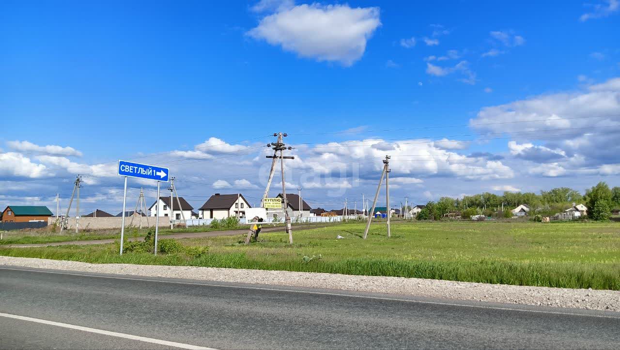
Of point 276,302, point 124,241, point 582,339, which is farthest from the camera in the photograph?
point 124,241

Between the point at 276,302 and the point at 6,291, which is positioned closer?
the point at 276,302

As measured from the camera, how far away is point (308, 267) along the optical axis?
14453 millimetres

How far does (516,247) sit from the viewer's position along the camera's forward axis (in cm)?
2720

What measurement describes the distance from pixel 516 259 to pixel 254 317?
14583 mm

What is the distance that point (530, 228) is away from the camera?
193 ft

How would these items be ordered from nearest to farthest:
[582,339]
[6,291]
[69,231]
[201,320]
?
1. [582,339]
2. [201,320]
3. [6,291]
4. [69,231]

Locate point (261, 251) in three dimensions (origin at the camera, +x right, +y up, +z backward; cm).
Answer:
(-246, -389, -2198)

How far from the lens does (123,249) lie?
21844mm

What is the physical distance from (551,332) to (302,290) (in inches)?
221

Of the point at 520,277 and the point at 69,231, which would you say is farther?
the point at 69,231

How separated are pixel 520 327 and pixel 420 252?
1565cm

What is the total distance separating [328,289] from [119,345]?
18.7 feet

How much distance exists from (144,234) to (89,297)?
138ft

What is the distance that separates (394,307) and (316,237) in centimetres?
3155

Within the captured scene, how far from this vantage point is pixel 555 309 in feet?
27.0

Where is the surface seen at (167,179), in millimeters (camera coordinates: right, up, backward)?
(-6838, -209, -20625)

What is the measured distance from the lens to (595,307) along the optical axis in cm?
830

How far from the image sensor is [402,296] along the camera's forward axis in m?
9.75

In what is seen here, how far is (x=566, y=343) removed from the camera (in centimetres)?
596

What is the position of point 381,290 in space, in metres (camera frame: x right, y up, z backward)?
(1.75, -2.82, -10.49)

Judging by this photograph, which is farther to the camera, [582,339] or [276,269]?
[276,269]

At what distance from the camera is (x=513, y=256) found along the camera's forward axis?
65.6 ft
